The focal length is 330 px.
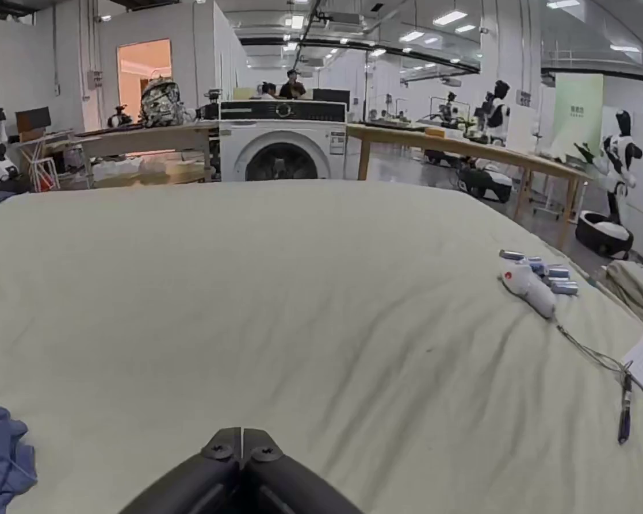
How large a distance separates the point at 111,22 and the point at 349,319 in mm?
7265

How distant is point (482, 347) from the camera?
1.185ft

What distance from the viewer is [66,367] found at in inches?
9.75

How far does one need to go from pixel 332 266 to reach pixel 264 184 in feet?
1.839

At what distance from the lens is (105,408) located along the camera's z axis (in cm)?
22.0

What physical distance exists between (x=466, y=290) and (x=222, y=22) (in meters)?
7.293

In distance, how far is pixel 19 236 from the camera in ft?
1.690

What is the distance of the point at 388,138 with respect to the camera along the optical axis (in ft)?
5.054

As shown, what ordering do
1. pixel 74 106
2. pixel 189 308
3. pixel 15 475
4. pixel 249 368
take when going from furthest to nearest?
1. pixel 74 106
2. pixel 189 308
3. pixel 249 368
4. pixel 15 475

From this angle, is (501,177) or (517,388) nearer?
(517,388)

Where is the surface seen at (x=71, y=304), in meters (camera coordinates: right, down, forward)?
(-0.326, 0.058, 0.339)

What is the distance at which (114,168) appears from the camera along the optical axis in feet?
5.934

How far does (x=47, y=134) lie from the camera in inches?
146.23

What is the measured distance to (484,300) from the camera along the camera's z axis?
461 millimetres

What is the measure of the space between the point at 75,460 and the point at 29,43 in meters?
6.861

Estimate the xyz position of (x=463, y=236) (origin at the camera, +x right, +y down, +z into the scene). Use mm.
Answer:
(323, -51, 707)

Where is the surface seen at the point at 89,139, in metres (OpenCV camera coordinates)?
(-1.132, -0.642, 1.305)

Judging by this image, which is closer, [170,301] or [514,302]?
[170,301]

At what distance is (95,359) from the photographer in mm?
268

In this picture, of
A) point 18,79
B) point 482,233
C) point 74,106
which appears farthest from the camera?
point 74,106

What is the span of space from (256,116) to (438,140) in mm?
883

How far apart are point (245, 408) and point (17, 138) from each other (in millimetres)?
5946

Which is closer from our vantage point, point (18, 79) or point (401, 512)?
point (401, 512)
